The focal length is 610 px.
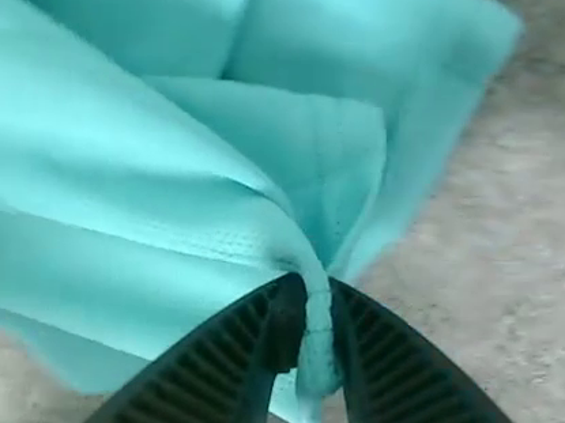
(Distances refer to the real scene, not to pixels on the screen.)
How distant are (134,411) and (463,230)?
0.383ft

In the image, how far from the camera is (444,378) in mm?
98

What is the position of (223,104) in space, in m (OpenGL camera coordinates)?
(-0.015, 0.027, -0.157)

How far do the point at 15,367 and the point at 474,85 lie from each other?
0.18 metres

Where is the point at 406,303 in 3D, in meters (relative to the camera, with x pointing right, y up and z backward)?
(0.039, -0.030, -0.193)

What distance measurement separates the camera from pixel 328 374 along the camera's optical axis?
0.12 m

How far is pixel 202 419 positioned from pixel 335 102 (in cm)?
8.8

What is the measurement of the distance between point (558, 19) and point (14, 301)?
16.1cm

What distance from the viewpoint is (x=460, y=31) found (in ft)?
0.50

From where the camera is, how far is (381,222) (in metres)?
0.18

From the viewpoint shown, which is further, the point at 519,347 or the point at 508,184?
the point at 519,347

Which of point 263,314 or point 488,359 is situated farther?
point 488,359

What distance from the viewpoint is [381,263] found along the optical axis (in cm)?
18.8

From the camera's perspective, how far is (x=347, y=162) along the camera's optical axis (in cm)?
15.4

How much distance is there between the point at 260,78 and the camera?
0.16 meters

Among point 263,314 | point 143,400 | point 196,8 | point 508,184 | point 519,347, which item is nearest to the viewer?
point 143,400

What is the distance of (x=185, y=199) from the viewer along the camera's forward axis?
15.1cm

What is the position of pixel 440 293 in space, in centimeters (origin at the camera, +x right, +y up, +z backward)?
(5.0, -2.6, -19.0)

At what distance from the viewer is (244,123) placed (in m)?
0.16

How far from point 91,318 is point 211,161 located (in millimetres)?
59

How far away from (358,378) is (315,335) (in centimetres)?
2.5

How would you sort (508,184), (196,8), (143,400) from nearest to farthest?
1. (143,400)
2. (196,8)
3. (508,184)

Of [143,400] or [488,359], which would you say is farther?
[488,359]
